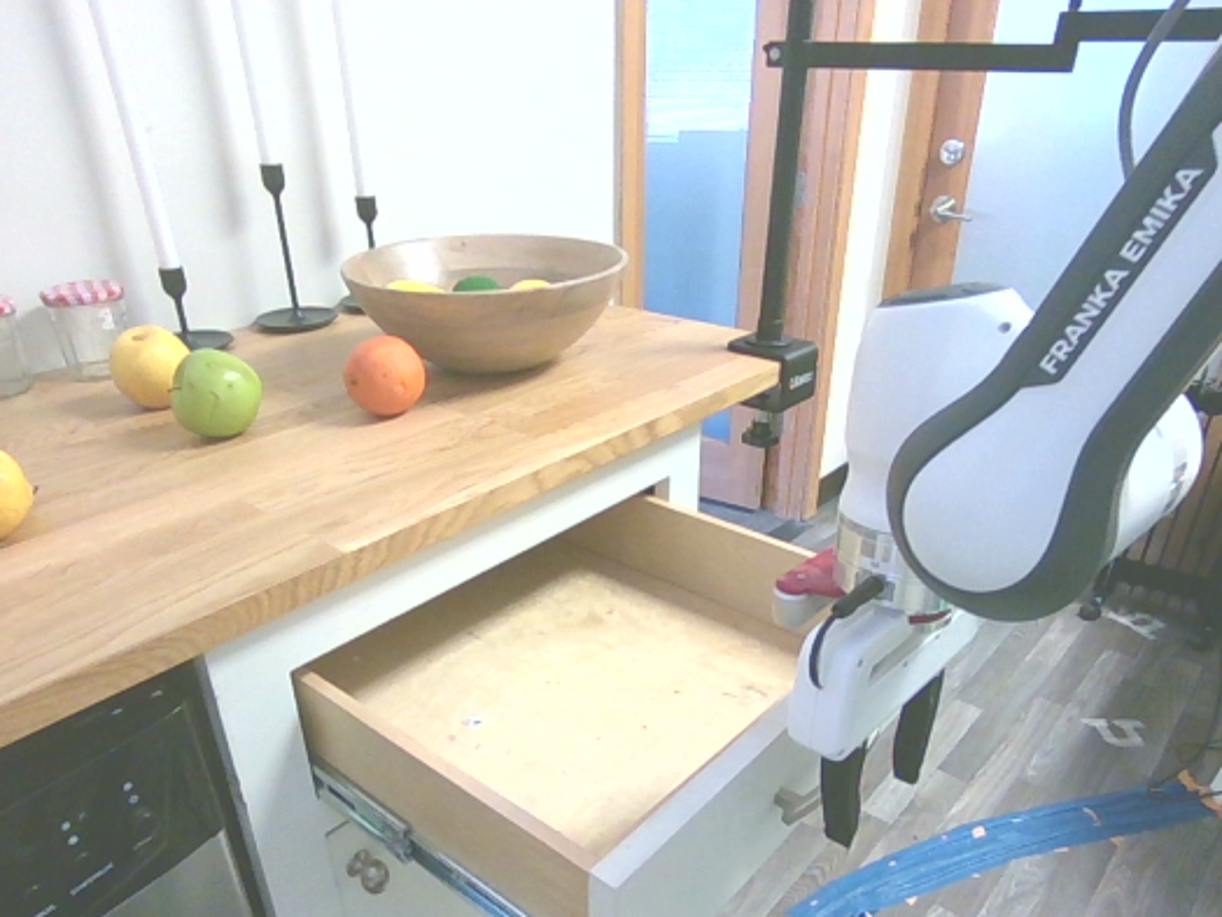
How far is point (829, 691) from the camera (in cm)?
50.8
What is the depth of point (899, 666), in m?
0.55
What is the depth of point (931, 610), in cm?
52.4
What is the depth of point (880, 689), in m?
0.54
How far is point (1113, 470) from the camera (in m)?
0.35
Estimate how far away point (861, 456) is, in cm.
51.3
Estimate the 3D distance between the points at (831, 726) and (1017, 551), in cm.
17.2
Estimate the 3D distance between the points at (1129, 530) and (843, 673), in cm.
16.3
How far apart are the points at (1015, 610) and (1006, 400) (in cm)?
9.2
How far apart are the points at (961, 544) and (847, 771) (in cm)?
22.4
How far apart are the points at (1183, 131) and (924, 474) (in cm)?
15.1
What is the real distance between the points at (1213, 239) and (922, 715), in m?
0.38
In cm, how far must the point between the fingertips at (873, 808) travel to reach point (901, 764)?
4.3
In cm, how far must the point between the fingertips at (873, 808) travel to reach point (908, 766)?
4.3
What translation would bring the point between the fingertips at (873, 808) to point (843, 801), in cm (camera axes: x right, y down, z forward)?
-3.6, -1.9, -5.3
